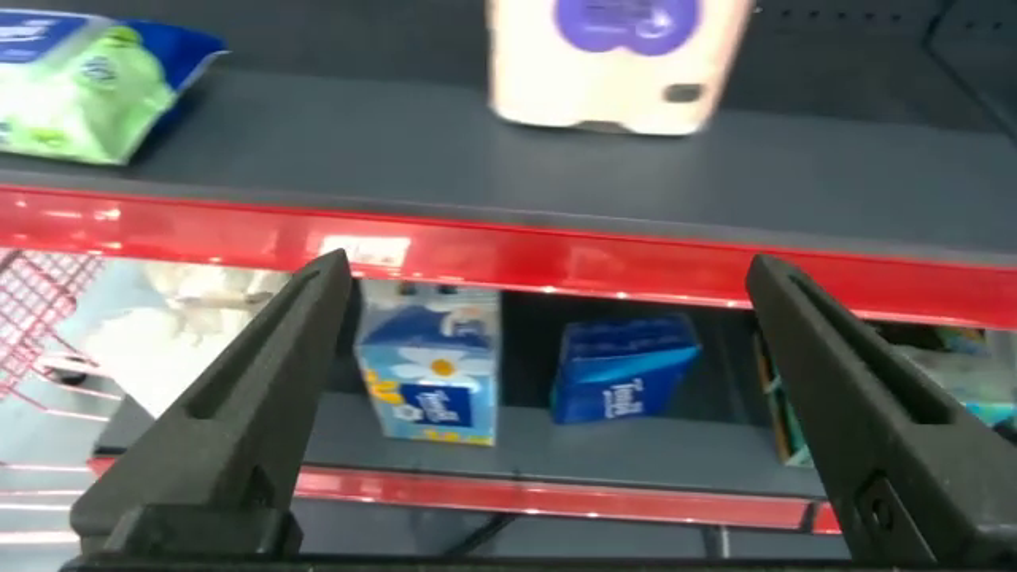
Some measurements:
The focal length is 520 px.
How broad is the blue box near <620, 374>?
=> about 156 mm
Estimate the distance from the camera to the blue box near <620, 374>.
=> about 586 mm
